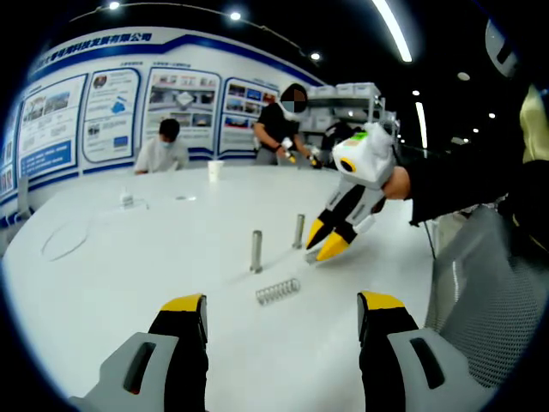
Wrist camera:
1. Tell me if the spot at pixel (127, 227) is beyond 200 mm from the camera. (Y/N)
Y
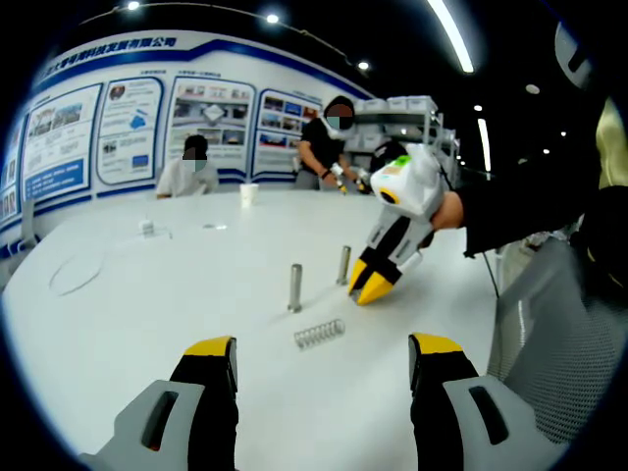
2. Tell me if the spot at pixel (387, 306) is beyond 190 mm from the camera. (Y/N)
Y
